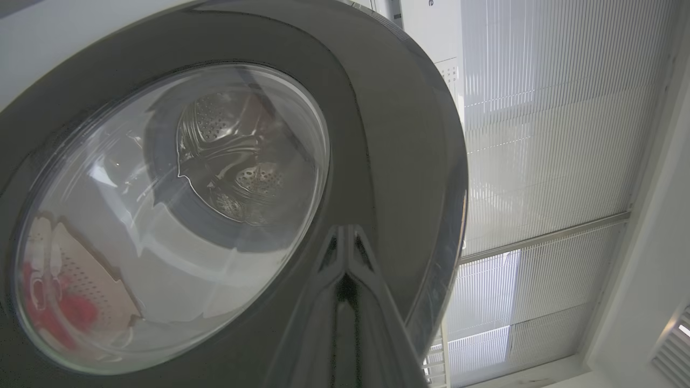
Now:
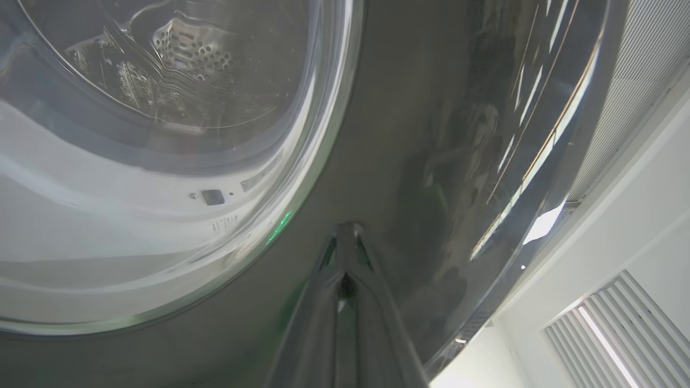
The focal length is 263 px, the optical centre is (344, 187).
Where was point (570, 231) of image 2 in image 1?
[632, 244]
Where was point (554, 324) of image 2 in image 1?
[658, 352]
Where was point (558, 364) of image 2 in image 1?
out of view
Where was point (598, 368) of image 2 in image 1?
out of view
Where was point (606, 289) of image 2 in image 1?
out of view
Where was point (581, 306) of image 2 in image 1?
[677, 322]
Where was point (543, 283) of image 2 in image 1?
[629, 307]
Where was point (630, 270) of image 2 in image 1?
out of view
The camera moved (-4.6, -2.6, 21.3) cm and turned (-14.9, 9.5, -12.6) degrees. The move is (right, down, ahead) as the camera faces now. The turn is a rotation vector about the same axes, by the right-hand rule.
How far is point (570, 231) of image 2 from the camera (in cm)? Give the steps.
In image 1: (632, 244)
Lens distortion: too large to triangulate
Estimated depth ~ 165.7 cm
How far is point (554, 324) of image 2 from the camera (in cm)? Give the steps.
In image 1: (658, 352)
Lens distortion: too large to triangulate
Estimated depth ~ 179.6 cm
